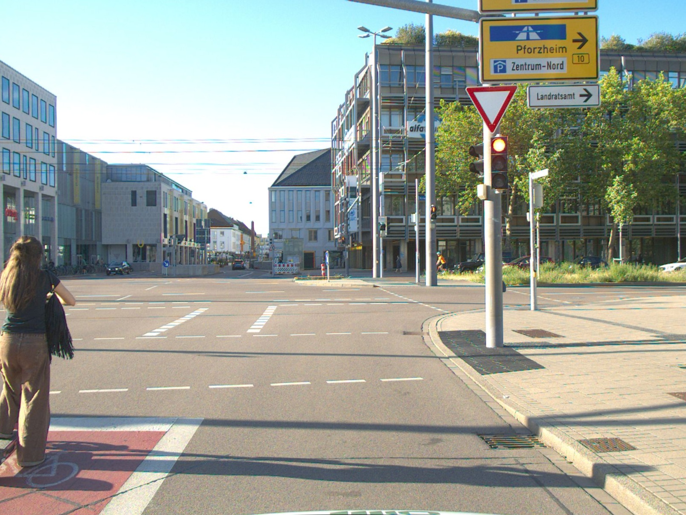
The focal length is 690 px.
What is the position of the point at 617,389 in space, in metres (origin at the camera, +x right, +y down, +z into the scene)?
(2.97, 1.37, 7.48)

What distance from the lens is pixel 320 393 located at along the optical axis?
7677 mm

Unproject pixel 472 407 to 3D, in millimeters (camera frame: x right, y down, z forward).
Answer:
(1328, 1458, 7078)

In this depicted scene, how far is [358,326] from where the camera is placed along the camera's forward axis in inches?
567

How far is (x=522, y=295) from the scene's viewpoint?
24.3 meters

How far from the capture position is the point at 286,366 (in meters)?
9.40

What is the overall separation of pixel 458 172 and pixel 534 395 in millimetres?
60868

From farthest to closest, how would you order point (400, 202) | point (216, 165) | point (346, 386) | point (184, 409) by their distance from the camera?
point (400, 202) > point (216, 165) > point (346, 386) > point (184, 409)

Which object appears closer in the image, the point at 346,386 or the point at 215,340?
the point at 346,386

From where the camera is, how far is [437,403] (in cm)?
722

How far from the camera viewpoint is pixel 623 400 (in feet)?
23.0

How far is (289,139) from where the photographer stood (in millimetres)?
33994

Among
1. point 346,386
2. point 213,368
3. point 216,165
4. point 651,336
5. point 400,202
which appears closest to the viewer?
point 346,386

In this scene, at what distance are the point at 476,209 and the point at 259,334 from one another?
57.4 meters

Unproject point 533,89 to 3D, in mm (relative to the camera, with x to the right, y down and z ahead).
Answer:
(3619, -3055, 13131)

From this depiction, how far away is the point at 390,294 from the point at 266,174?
48.5 ft

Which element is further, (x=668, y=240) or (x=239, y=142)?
(x=668, y=240)

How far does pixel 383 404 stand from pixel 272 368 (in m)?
2.53

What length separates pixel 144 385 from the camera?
8.08 metres

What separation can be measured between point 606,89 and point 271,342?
675 cm

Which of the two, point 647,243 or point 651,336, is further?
point 647,243

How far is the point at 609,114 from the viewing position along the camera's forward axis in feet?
229

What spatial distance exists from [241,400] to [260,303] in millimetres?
13934
